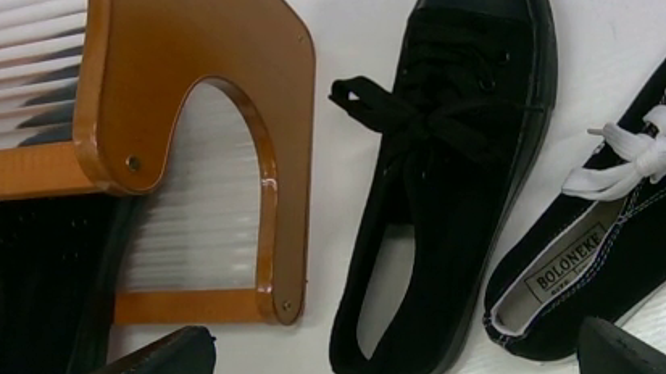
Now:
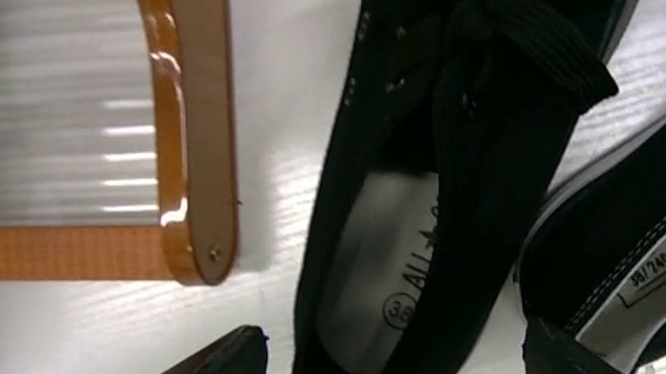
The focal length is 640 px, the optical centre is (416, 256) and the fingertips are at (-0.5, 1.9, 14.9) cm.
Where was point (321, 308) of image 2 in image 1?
[358, 322]
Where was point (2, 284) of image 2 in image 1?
[163, 326]
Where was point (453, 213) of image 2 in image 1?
[424, 244]
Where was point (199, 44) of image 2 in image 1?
[289, 175]
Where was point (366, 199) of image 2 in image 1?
[387, 253]
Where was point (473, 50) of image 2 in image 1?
[422, 147]
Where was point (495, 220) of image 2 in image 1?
[454, 251]
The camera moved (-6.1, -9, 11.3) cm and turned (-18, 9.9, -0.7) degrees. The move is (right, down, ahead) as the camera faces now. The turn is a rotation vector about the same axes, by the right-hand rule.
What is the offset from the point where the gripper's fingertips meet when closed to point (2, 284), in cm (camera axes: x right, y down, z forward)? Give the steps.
Same point in image 1: (163, 326)
Lens distortion: small
With the camera's turn undone = (163, 326) rotated by (18, -9.9, 0.7) degrees = (18, 115)
Disparity in y = 115 - 284 = -169 px
Pixels from centre = 115 - 256 = -141 px
Depth = (focal length × move down - pixels from centre × move ahead) / disparity = (640 × (-9) - (-141) × 11.3) / (-169) = (-5760 - (-1593.3)) / (-169) = -4166.7 / (-169) = 24.7 cm
Right of the camera ≈ -16.2 cm
Down from the camera ≈ 1.1 cm
From the fingertips = (right, down, depth) - fingertips = (-16.2, 1.1, 24.7) - (-0.5, 1.9, 14.9) = (-15.7, -0.8, 9.8) cm
Would closing now pinch that exact spot? no
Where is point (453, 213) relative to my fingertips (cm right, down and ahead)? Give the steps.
Same point in image 1: (424, 244)
Lens distortion: small
With the camera's turn undone = (424, 244) rotated by (18, -9.9, 0.7) degrees = (310, 32)
Disparity in y = 32 - 213 = -181 px
Pixels from centre = 32 - 256 = -224 px
Depth = (focal length × move down - pixels from centre × move ahead) / disparity = (640 × (-9) - (-224) × 11.3) / (-181) = (-5760 - (-2531.2)) / (-181) = -3228.8 / (-181) = 17.8 cm
Right of the camera = (x - centre x) × depth / focal length = (453 - 416) × 17.8 / 640 = 1.0 cm
Down from the camera = (y - centre y) × depth / focal length = (213 - 256) × 17.8 / 640 = -1.2 cm
From the fingertips = (right, down, depth) - fingertips = (1.0, -1.2, 17.8) - (-0.5, 1.9, 14.9) = (1.5, -3.1, 2.9) cm
Would closing now pinch that exact spot? no
